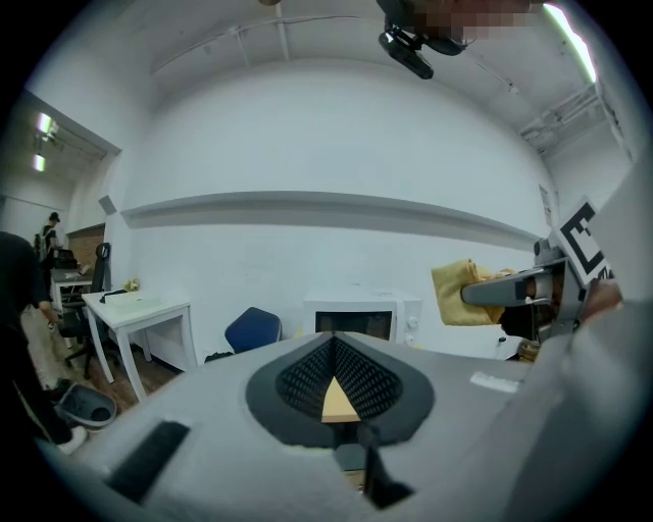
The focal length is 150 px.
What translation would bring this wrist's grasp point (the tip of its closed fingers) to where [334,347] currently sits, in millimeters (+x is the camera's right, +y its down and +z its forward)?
(-3, 7, -10)

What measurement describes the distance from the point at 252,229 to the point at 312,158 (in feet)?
1.915

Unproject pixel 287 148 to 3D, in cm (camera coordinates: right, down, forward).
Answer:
(-24.1, -67.7, 78.6)

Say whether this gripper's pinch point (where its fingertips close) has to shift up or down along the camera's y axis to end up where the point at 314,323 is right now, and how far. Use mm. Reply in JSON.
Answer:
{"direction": "down", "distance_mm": 162}

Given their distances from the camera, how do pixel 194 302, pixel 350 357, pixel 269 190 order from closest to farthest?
pixel 350 357
pixel 269 190
pixel 194 302

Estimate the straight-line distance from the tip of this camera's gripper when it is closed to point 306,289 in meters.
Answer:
0.844

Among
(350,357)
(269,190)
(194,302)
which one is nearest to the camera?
(350,357)

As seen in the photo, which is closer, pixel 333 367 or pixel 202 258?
pixel 333 367

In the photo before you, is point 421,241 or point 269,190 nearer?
point 269,190

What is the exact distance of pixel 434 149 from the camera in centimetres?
79.8

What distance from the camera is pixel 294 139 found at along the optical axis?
2.585 ft

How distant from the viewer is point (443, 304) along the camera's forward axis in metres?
0.186

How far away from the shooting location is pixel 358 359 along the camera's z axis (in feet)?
0.261

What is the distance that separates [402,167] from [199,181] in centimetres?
129.6

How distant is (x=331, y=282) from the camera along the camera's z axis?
938 millimetres

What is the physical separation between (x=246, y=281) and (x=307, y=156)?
2.827 feet

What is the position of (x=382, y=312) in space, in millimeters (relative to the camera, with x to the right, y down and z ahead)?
(192, 181, 508)

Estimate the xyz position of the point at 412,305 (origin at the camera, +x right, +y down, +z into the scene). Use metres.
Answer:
(0.314, 0.164, 0.513)

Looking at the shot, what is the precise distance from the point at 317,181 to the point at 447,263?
104.1cm

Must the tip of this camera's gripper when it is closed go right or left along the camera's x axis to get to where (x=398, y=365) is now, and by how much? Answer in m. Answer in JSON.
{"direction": "right", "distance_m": 0.027}

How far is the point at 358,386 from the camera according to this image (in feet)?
0.253

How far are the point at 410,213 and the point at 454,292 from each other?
3.181 feet

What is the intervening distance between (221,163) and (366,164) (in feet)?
2.984

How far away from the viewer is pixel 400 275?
94.6cm

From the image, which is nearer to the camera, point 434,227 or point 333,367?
point 333,367

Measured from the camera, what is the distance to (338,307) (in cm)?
50.5

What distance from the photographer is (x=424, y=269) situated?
95.0 centimetres
